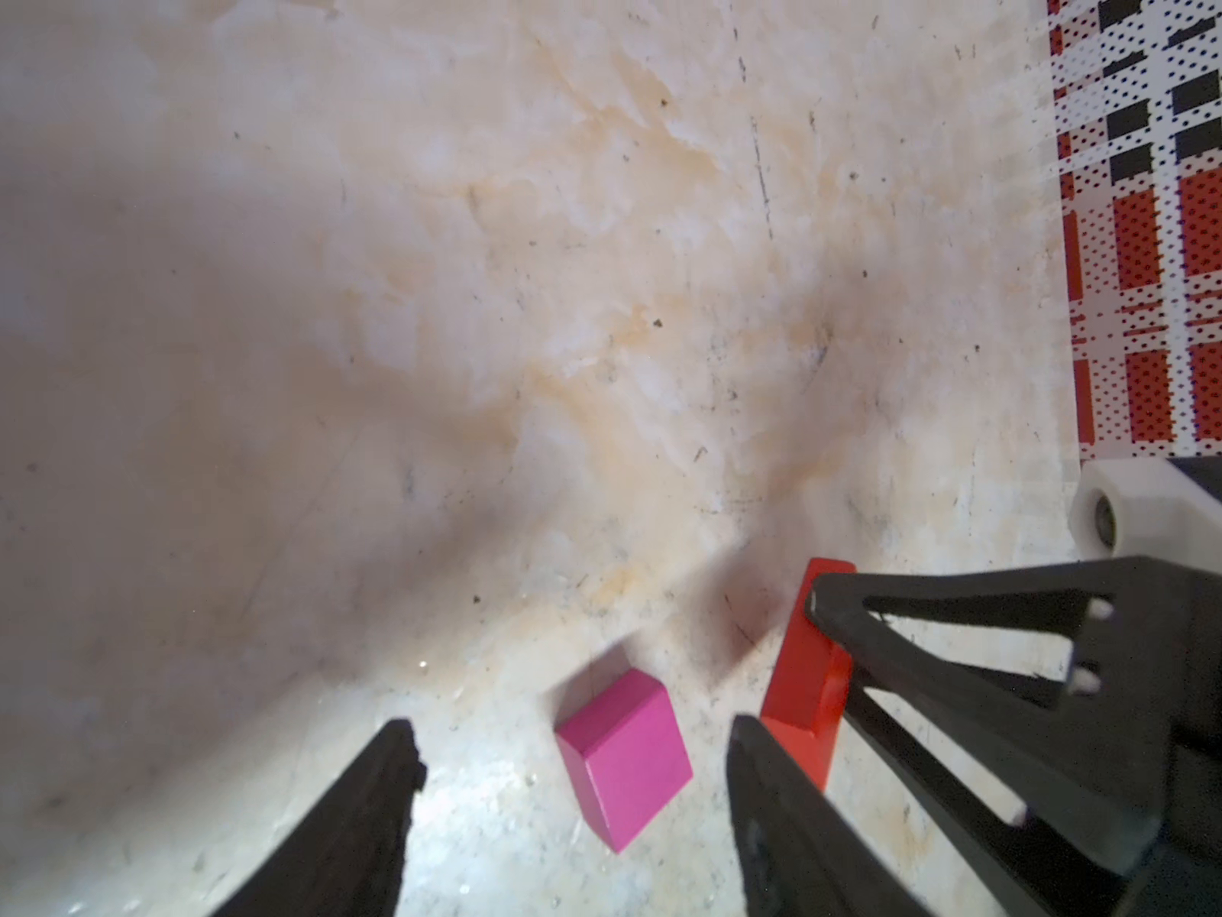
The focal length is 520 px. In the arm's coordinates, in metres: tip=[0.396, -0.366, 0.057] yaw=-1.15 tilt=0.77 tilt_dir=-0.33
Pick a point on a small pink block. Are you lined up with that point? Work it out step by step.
Small pink block: at (624, 753)
Spot straight below the gripper: (476, 678)
Gap right in the picture ≈ 0.036 m
Gap up in the picture ≈ -0.022 m
Picture right, in the arm's axes = (cos(yaw), sin(yaw)) = (cos(-1.15), sin(-1.15)) = (0.408, -0.913)
Picture up, in the arm's axes = (-sin(yaw), cos(yaw)) = (0.913, 0.408)
Move = gap right × picture right + gap up × picture up = 0.036 × (0.408, -0.913) + (-0.022) × (0.913, 0.408) = (-0.005, -0.042) m
New position = tip + move = (0.396, -0.366) + (-0.005, -0.042) = (0.391, -0.408) m
Length of the move = √((-0.005)² + (-0.042)²) = 0.042 m
Lined up (within 0.02 m)? 0.042 ≥ 0.02, so no
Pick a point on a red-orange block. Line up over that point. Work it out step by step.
Red-orange block: at (802, 711)
Spot straight below the gripper: (476, 678)
Gap right in the picture ≈ 0.088 m
Gap up in the picture ≈ -0.018 m
Picture right, in the arm's axes = (cos(yaw), sin(yaw)) = (cos(-1.15), sin(-1.15)) = (0.408, -0.913)
Picture up, in the arm's axes = (-sin(yaw), cos(yaw)) = (0.913, 0.408)
Move = gap right × picture right + gap up × picture up = 0.088 × (0.408, -0.913) + (-0.018) × (0.913, 0.408) = (0.019, -0.088) m
New position = tip + move = (0.396, -0.366) + (0.019, -0.088) = (0.415, -0.454) m
Length of the move = √(0.019² + (-0.088)²) = 0.090 m
Lined up to begin with (within 0.02 m)? 0.090 ≥ 0.02, so no
